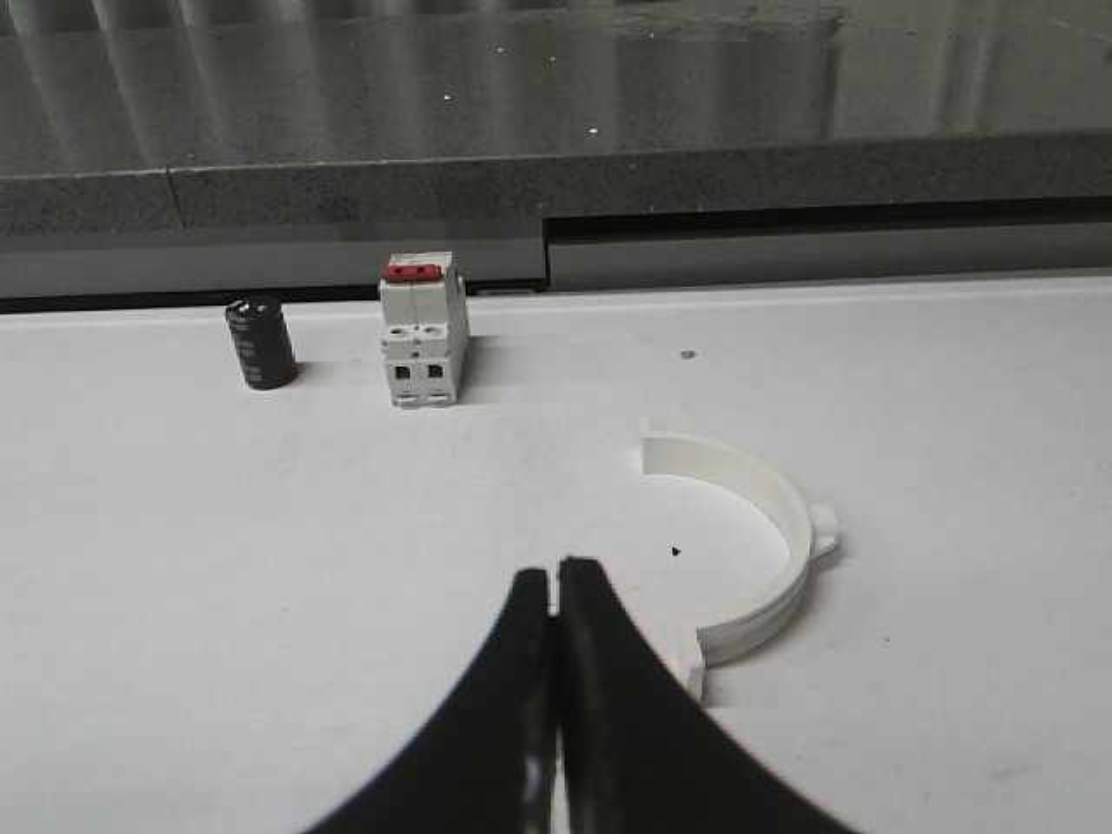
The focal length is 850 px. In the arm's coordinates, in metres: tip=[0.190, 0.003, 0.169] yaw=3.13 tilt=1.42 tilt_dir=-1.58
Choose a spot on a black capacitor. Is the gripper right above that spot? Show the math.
Black capacitor: pixel (256, 322)
Spot straight below the gripper: below the picture
Error right in the picture: about -0.170 m
Error up in the picture: about 0.341 m
Picture right, in the arm's axes = (cos(yaw), sin(yaw)) = (cos(3.13), sin(3.13)) = (-1.000, 0.012)
Picture up, in the arm's axes = (-sin(yaw), cos(yaw)) = (-0.012, -1.000)
Move = error right * picture right + error up * picture up = -0.170 * (-1.000, 0.012) + 0.341 * (-0.012, -1.000) = (0.166, -0.343) m
New position = tip + move = (0.190, 0.003) + (0.166, -0.343) = (0.356, -0.340) m
Distance to move = sqrt(0.166^2 + (-0.343)^2) = 0.381 m
Lined up (within 0.02 m)? 0.381 >= 0.02, so no
